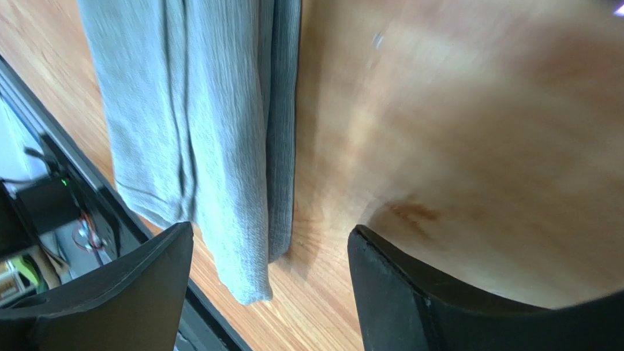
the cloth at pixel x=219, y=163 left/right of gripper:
left
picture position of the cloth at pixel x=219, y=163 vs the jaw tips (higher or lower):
higher
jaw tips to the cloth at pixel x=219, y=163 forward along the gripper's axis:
3.3 centimeters
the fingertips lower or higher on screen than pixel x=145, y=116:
lower
